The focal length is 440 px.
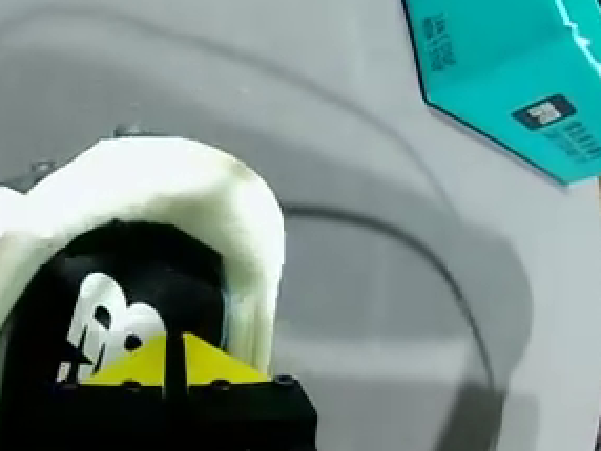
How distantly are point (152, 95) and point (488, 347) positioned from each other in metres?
0.34

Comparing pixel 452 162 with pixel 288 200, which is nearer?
pixel 288 200

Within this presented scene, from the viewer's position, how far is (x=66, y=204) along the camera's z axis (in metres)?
0.09

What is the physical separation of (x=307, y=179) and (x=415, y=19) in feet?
0.69

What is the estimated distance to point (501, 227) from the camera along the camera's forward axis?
0.40 meters

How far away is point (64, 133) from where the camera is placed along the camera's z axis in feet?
0.57

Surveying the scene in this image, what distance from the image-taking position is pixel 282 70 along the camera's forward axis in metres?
0.26

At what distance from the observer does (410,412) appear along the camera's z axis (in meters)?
0.29

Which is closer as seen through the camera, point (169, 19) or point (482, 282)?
point (169, 19)

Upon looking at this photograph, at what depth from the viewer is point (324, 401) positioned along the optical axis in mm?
242

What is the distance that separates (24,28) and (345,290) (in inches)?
8.84

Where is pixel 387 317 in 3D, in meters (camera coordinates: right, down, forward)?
(0.058, 0.059, 0.282)

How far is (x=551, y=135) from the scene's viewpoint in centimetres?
40.4

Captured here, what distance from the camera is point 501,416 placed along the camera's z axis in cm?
37.2

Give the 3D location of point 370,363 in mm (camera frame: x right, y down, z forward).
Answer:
(47, 85, 268)

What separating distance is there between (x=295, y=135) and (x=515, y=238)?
291mm

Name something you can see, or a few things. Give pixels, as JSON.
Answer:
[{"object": "insole", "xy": [97, 315]}]

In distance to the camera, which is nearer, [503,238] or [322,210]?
[322,210]
